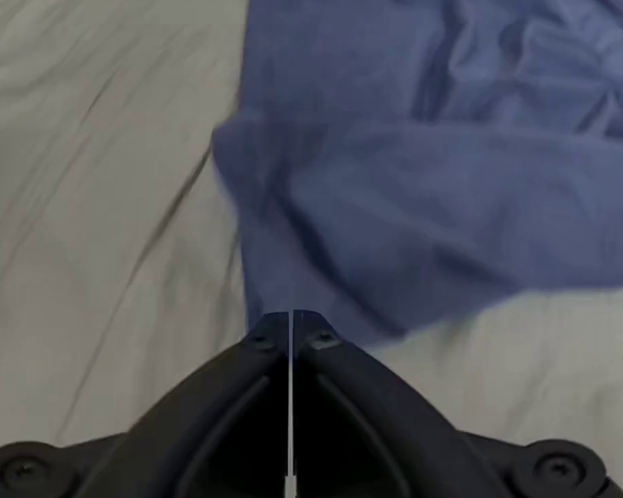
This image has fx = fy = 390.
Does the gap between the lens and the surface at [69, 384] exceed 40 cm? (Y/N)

N

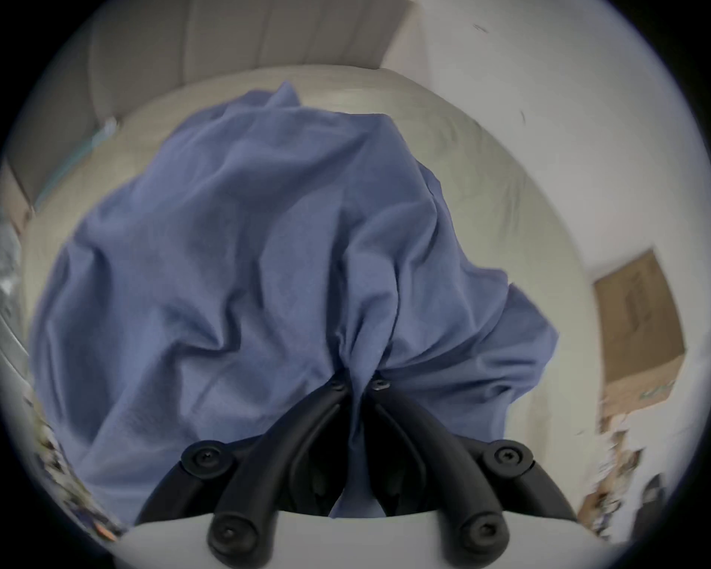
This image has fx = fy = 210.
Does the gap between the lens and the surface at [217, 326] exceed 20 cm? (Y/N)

N

